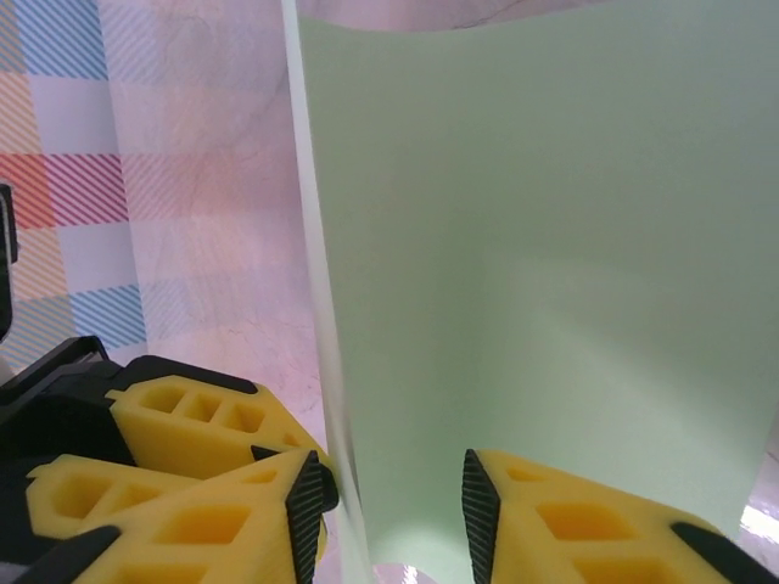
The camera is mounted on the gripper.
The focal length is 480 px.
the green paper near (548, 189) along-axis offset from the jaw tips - 47 mm
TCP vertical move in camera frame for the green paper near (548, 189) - Up
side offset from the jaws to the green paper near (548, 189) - 38 mm to the right
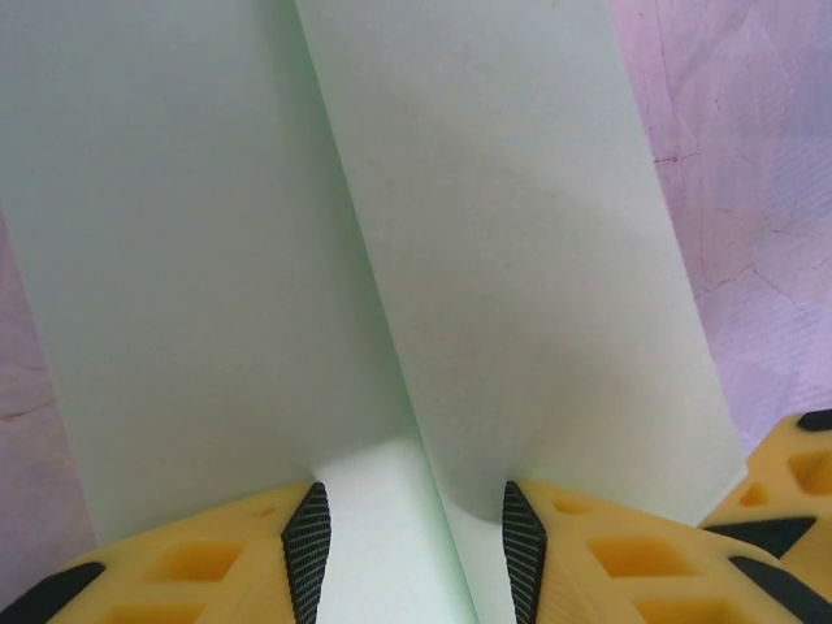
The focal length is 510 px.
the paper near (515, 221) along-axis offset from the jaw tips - 26 mm
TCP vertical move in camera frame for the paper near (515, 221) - Up
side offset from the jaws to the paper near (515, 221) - 19 mm to the right
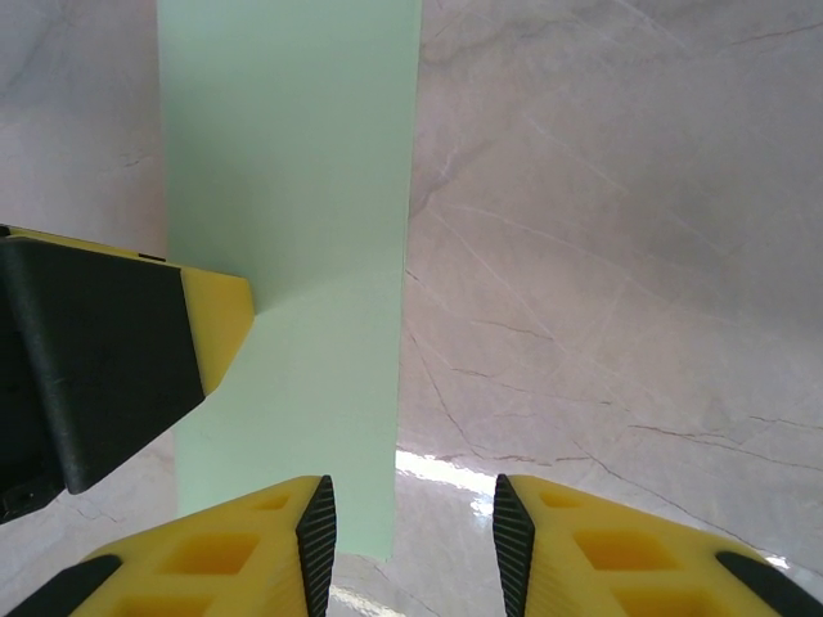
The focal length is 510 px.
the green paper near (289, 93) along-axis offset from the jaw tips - 118 mm
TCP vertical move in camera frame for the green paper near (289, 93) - Up
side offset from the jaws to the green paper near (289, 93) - 41 mm to the left
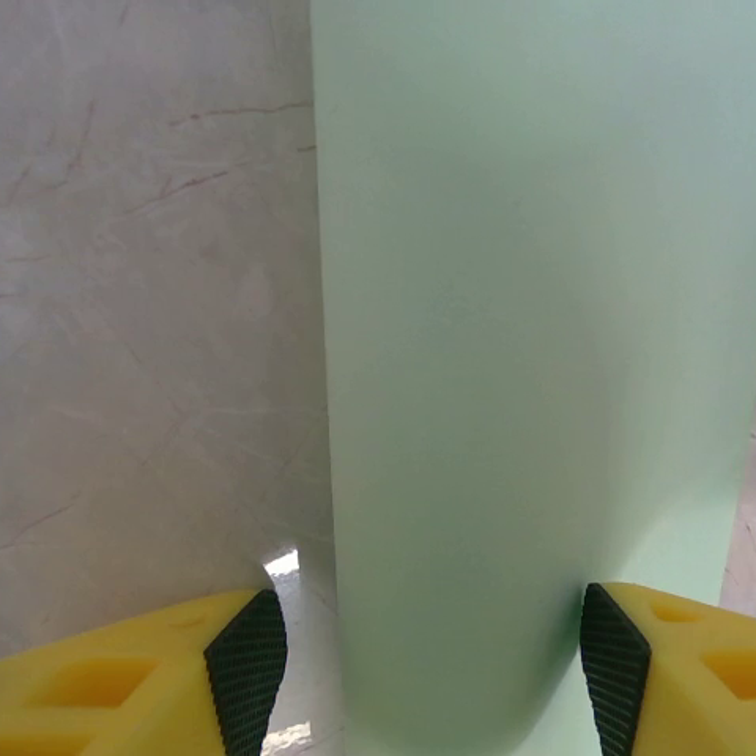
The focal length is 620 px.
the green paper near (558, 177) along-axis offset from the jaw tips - 21 mm
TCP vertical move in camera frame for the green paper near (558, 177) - Up
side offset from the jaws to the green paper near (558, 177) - 18 mm to the right
